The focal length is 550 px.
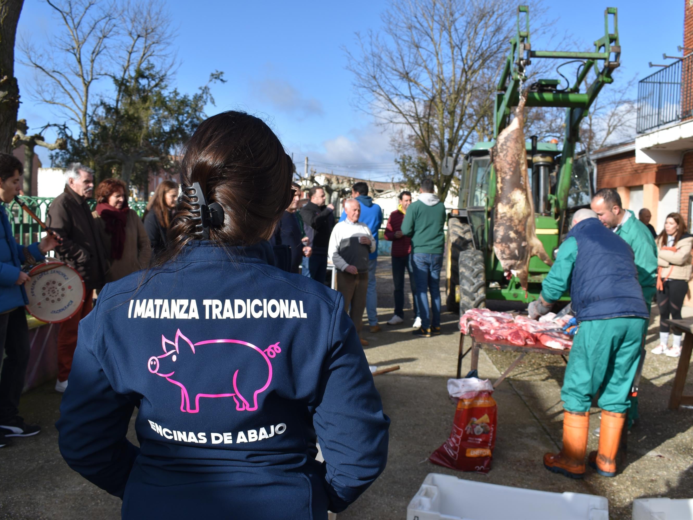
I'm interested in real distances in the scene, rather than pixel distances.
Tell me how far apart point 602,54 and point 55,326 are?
21.4 ft

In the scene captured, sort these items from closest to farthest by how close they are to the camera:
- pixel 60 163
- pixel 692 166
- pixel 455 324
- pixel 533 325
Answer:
1. pixel 533 325
2. pixel 455 324
3. pixel 692 166
4. pixel 60 163

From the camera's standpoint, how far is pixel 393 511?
127 inches

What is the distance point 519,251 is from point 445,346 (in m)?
1.53

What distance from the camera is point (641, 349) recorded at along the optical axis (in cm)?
368

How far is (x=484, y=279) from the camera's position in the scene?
23.7 feet

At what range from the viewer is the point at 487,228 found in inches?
305

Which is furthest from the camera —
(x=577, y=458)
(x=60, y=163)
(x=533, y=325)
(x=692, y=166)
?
(x=60, y=163)

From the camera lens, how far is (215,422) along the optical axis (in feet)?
3.90

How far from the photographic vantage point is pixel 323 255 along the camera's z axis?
7594mm

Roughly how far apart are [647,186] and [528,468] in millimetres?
11897

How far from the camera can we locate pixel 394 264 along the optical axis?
8245 millimetres

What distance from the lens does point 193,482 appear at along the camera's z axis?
3.94ft

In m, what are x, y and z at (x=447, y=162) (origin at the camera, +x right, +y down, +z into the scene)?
(1.43, -1.37, 7.75)

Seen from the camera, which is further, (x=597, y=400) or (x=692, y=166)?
(x=692, y=166)

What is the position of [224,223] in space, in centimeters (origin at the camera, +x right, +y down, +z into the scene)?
(-28, -8, 127)

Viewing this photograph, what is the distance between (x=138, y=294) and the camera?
1.26 metres

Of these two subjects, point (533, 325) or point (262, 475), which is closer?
point (262, 475)

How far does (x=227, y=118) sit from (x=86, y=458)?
2.95 ft

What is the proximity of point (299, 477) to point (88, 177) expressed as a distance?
13.8ft

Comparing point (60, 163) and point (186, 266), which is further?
point (60, 163)

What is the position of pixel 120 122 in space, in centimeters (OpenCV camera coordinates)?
(-1076, -652, 2637)

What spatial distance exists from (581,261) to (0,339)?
402 centimetres
